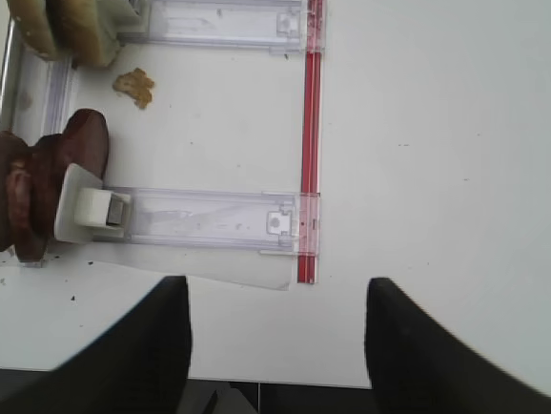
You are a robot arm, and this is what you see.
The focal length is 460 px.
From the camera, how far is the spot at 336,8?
304 millimeters, roughly.

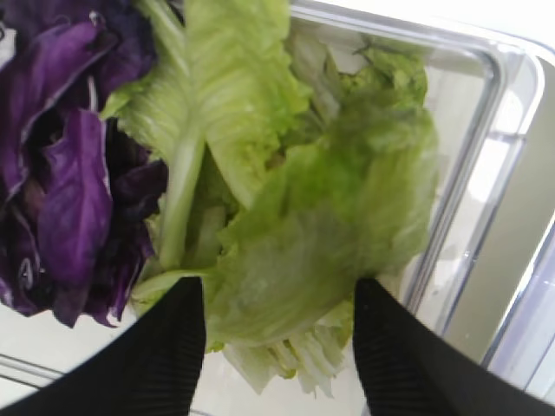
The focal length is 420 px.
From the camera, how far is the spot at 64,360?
206 millimeters, roughly.

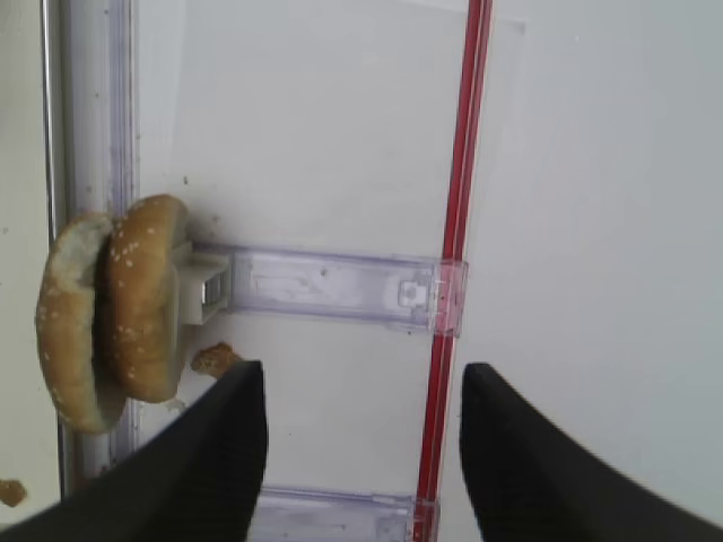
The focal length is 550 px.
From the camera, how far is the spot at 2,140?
267 millimeters, roughly.

